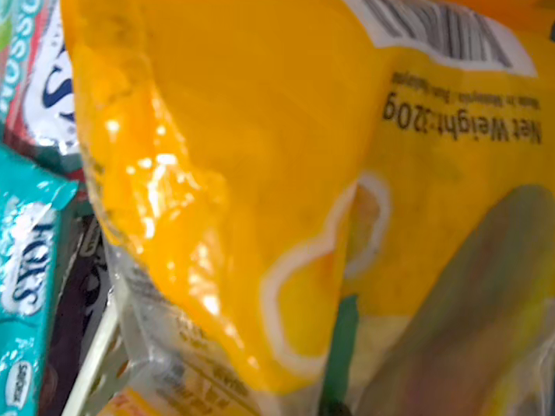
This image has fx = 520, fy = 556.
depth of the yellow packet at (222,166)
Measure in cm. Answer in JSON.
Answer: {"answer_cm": 7.7}
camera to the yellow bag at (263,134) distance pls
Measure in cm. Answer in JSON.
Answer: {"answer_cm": 7.8}
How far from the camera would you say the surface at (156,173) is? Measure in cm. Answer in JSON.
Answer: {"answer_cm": 8.0}
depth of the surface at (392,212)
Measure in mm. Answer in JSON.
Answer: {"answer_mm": 86}
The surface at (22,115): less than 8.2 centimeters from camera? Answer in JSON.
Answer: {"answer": false}
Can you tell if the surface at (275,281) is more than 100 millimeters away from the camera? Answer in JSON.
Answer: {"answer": false}
